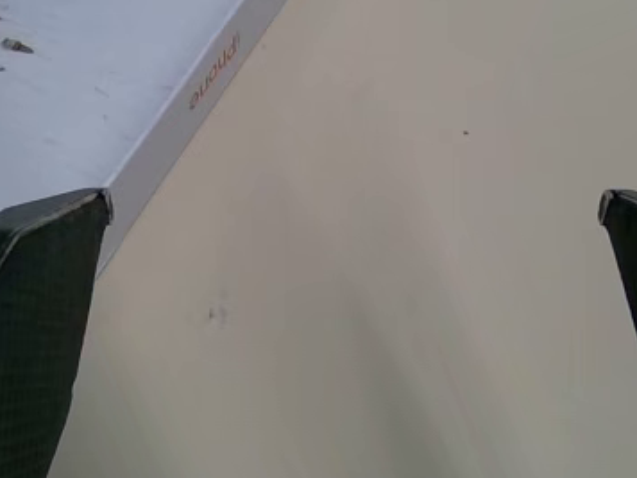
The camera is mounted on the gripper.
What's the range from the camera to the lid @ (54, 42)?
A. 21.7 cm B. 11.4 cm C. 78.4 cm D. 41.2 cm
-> A.
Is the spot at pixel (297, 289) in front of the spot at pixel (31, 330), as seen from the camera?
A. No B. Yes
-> A.
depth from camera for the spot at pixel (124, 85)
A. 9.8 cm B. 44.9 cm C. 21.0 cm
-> C.
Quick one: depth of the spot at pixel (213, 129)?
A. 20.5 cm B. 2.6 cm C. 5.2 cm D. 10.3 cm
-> A.
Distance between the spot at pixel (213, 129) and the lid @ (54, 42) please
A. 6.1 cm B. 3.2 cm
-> A.
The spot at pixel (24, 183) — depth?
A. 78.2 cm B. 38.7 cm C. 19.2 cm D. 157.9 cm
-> C.
